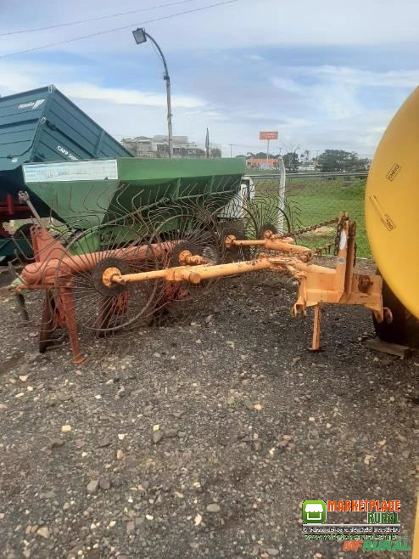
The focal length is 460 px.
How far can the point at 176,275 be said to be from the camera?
3.35 m

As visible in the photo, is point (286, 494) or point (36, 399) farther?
point (36, 399)

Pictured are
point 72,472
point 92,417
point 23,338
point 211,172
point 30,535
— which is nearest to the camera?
point 30,535

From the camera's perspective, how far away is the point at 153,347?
3.68m

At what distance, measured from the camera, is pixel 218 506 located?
6.84 feet

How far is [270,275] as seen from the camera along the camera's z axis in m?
5.50

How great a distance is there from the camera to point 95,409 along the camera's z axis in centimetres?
288

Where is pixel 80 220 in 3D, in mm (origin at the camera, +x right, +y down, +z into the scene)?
(-1060, -483, 3771)

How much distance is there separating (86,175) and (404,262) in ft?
9.45

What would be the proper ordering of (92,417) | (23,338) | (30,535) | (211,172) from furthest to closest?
(211,172) > (23,338) > (92,417) > (30,535)

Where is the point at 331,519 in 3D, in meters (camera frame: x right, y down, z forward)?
(0.53, 1.05, 2.01)

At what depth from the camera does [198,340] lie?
3789 mm

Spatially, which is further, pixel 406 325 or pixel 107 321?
pixel 107 321

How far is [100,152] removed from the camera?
20.2 feet

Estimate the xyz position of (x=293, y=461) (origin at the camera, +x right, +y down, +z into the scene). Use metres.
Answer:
(0.43, 0.93, 2.35)

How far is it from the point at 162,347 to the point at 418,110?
8.46 feet

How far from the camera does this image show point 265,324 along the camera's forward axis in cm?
408

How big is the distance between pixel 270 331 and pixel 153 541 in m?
2.22

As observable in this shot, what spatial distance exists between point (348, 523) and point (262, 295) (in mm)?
2969

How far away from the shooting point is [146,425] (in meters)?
2.69

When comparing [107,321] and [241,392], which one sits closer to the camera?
[241,392]

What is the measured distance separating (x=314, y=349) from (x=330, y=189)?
24.5 feet

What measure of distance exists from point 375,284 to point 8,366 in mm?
2730
